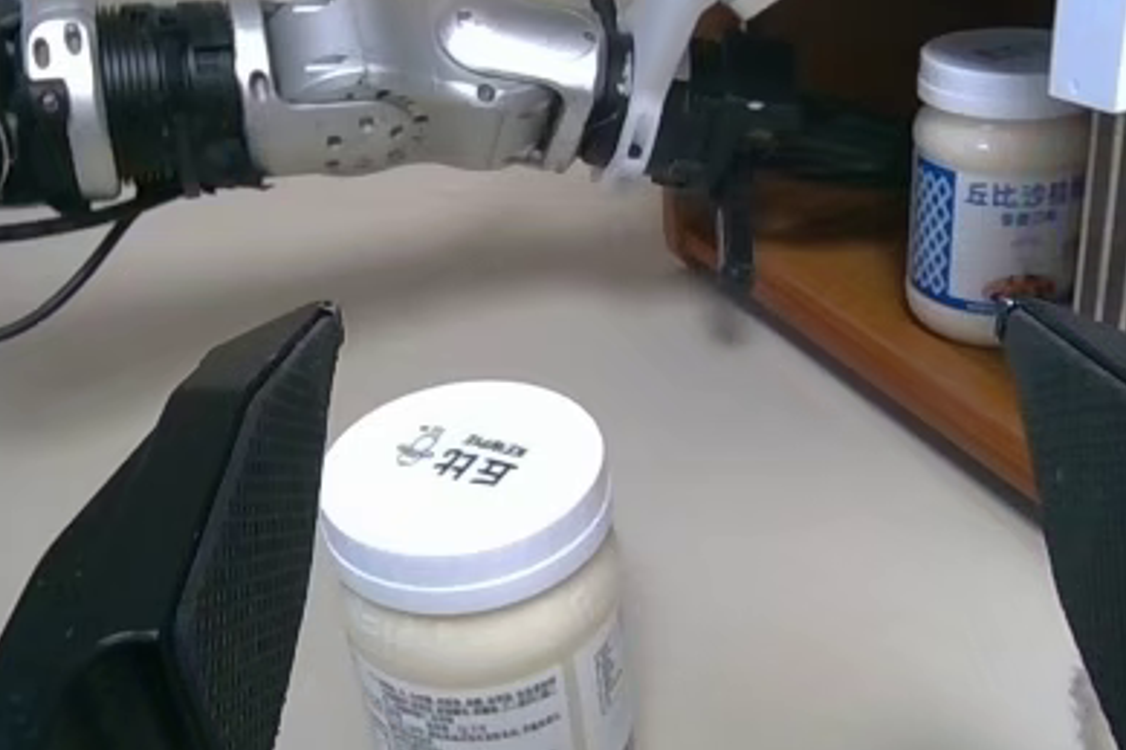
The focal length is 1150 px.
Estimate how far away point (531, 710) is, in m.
0.209
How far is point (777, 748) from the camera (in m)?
0.254
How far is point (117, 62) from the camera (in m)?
0.331
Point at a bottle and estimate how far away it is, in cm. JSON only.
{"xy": [467, 493], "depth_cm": 20.7}
